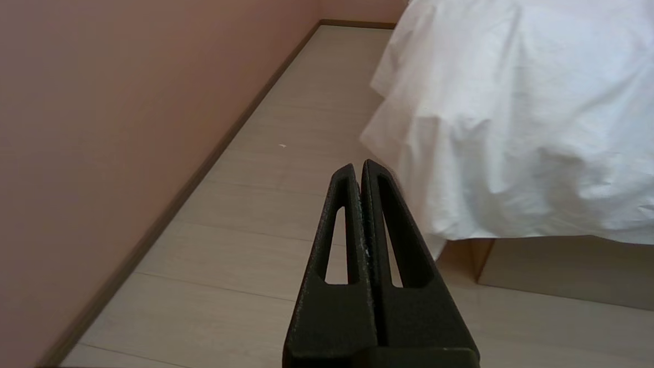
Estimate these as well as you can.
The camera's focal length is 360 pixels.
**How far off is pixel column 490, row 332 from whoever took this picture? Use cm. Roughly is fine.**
approx. 81 cm

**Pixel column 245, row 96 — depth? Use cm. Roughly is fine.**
approx. 154 cm

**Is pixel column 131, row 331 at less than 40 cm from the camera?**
no

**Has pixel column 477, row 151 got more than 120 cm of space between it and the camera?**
no

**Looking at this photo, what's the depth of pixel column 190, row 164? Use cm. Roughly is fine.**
approx. 118 cm

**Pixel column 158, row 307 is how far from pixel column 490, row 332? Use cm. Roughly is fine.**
approx. 78 cm

